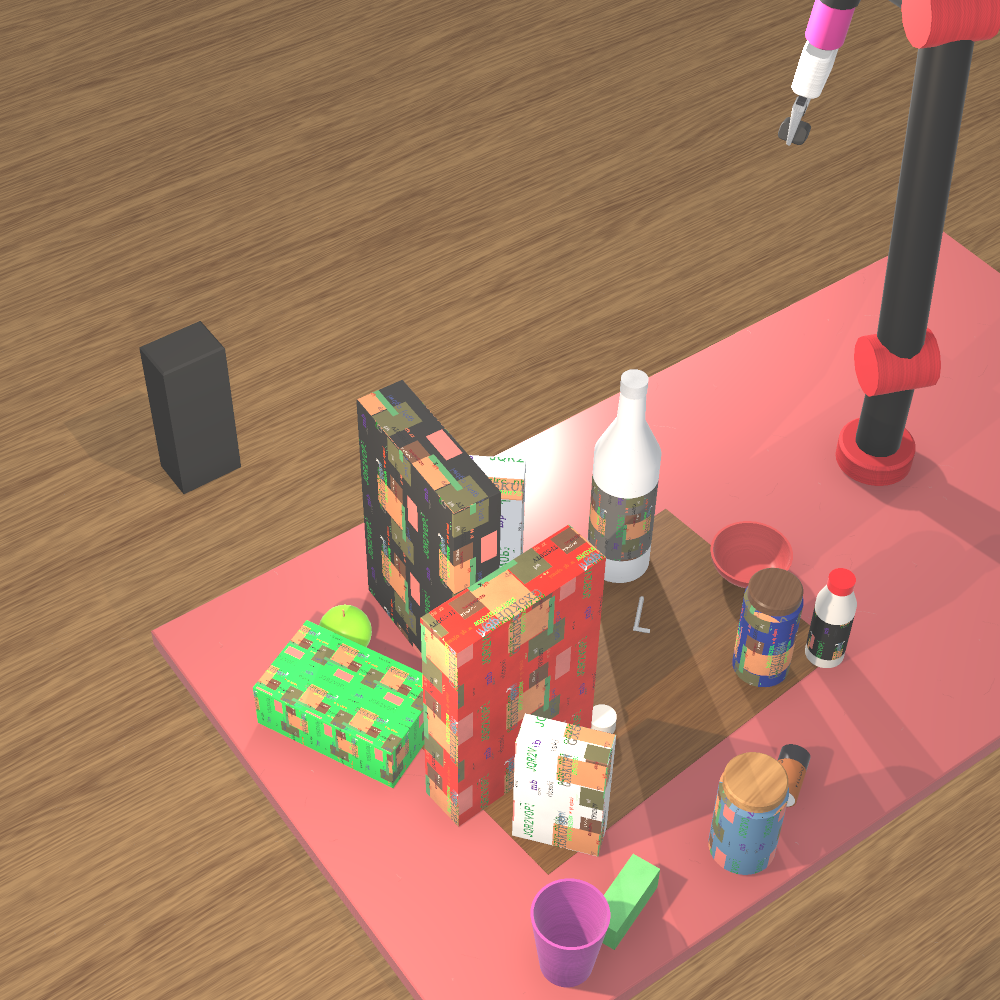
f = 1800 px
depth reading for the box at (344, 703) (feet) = 6.4
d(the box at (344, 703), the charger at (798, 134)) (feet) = 3.2
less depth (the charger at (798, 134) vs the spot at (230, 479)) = charger at (798, 134)
